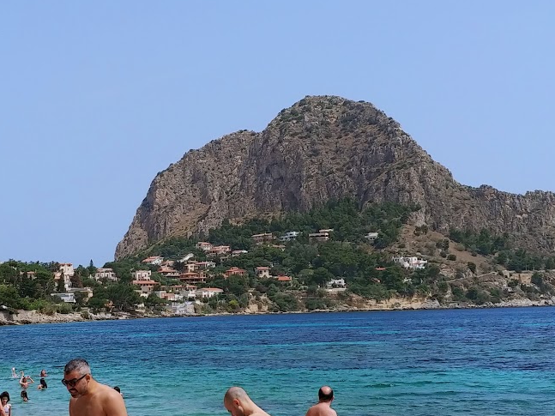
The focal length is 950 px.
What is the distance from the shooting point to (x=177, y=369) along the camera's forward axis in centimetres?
4608

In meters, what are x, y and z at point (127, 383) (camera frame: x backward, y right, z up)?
(-37.52, -5.98, -7.05)

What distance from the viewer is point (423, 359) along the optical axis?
2017 inches

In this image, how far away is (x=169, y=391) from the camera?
111 ft

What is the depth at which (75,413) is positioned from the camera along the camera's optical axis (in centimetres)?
666

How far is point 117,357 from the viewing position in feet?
191

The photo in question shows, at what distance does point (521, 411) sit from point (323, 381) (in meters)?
11.7

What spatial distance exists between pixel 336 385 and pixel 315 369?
29.7ft

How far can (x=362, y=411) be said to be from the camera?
2634 centimetres

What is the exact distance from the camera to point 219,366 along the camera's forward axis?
47.0 metres

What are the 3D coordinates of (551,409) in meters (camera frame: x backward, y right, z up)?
(-27.59, 7.38, -5.56)

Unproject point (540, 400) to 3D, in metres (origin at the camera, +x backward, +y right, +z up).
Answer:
(-30.18, 7.75, -5.83)

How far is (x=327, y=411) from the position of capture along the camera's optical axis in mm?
10860

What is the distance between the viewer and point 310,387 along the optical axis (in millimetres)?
34950

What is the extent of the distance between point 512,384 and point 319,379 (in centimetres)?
712
